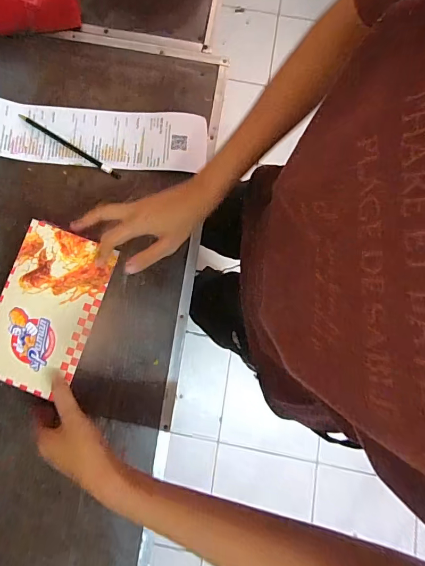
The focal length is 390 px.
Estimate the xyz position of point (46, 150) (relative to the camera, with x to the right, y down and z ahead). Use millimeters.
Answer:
(-222, -179, 462)

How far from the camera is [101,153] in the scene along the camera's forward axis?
47.7cm

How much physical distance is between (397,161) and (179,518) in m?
0.309

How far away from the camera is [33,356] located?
1.365 ft

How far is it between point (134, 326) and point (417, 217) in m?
0.353

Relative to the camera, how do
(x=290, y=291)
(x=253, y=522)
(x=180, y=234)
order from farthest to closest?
(x=180, y=234) > (x=253, y=522) > (x=290, y=291)

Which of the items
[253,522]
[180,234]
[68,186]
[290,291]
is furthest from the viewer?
[68,186]

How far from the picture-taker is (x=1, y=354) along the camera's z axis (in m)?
0.410

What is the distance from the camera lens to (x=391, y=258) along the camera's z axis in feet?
0.751

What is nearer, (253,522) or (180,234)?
(253,522)

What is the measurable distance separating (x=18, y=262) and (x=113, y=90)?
0.861 feet

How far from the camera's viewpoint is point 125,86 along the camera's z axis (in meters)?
0.480

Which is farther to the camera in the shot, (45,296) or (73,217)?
(73,217)

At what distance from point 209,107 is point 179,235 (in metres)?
0.204

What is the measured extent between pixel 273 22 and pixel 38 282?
1.409 meters

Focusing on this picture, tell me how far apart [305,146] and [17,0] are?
1.352 ft

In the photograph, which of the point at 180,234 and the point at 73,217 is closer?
the point at 180,234

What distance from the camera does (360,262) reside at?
246 mm

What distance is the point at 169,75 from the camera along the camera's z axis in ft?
1.610

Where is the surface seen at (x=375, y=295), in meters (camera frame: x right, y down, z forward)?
(0.083, 0.001, 0.237)

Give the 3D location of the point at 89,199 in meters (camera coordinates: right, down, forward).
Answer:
(-0.168, -0.117, 0.490)

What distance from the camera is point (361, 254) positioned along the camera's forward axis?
24.6cm

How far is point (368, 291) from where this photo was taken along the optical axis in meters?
0.241
